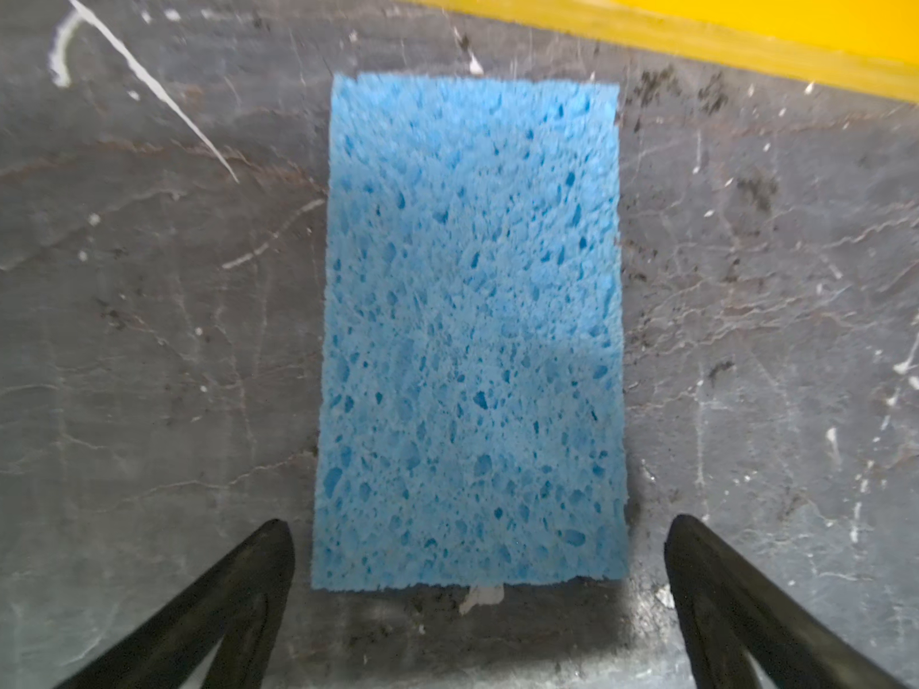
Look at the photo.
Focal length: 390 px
So in this shot, is the white scratch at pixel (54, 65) right or left of the blue sponge?
=> Left
On the screen, which way vertically is the white scratch from the blue sponge? Up or down?
=> Up
Hey, if I nudge the gripper 11 centimeters forward, are the fingertips going to end up short of the white scratch? Write 1 for yes and 0 for no.
=> 0
